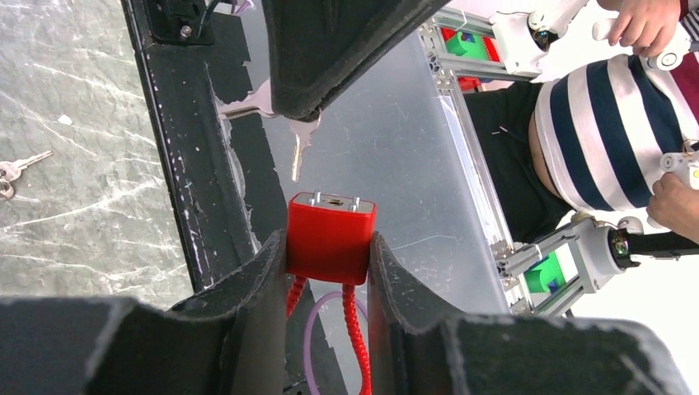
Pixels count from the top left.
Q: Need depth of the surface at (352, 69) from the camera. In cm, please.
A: 11.6 centimeters.
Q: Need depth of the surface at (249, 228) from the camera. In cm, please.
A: 40.8 centimeters.
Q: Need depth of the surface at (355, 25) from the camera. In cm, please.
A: 10.4 centimeters.
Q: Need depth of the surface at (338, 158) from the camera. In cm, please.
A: 50.8 centimeters.
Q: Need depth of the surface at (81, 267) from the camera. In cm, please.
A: 31.5 centimeters.
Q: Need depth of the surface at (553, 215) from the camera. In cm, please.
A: 91.0 centimeters.
